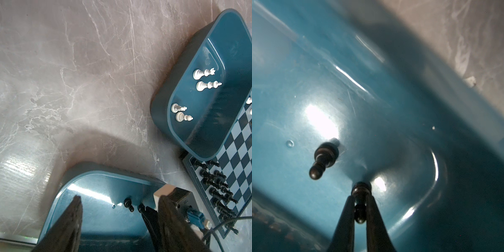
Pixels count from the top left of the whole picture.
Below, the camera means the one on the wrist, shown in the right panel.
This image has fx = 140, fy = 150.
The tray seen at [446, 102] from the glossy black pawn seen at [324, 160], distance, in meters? 0.086 m
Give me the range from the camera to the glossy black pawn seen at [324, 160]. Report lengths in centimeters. 9.1 cm
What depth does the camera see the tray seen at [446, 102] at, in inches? 3.5 in
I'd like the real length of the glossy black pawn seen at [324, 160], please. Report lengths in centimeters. 2.6 cm
